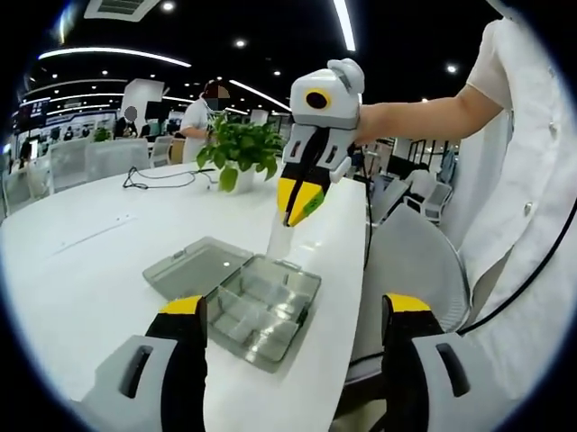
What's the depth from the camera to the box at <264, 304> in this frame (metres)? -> roughly 0.264 m
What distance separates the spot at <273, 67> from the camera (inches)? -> roughly 136.9 in
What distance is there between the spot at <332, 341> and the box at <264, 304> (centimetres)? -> roughly 11.5 cm
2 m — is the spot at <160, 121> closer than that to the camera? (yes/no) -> no
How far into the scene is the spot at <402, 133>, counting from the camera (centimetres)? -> roughly 26.0 cm
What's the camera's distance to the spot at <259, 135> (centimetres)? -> roughly 64.7 cm
